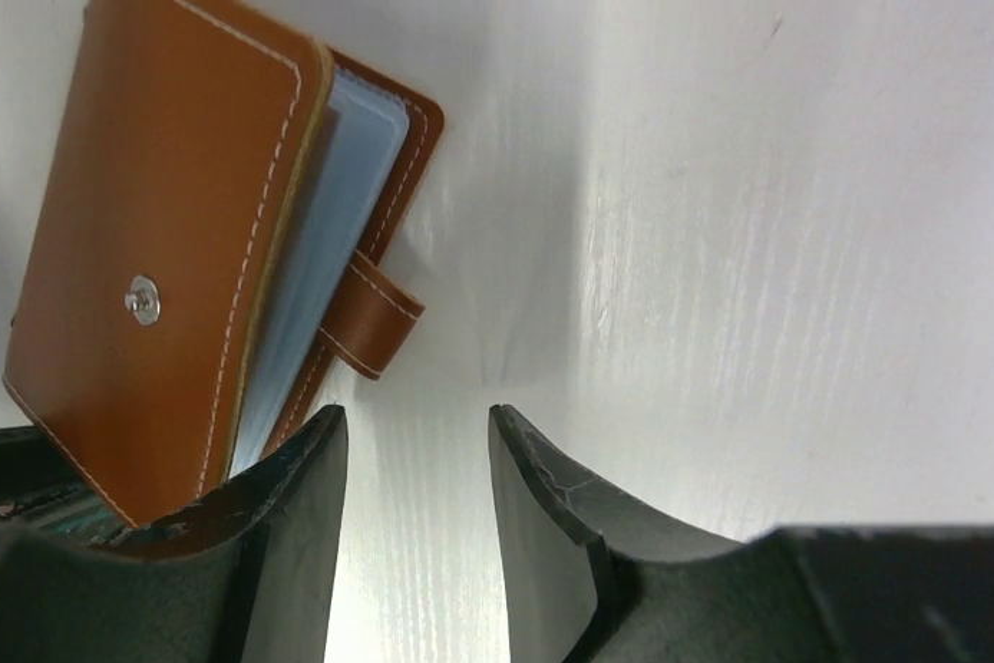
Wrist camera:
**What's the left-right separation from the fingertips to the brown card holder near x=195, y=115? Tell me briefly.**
Probably 3.6 centimeters to the left.

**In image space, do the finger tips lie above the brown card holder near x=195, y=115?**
No.

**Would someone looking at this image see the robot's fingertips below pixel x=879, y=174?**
Yes.

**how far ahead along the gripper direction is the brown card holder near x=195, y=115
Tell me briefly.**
The brown card holder near x=195, y=115 is 1.2 centimeters ahead.

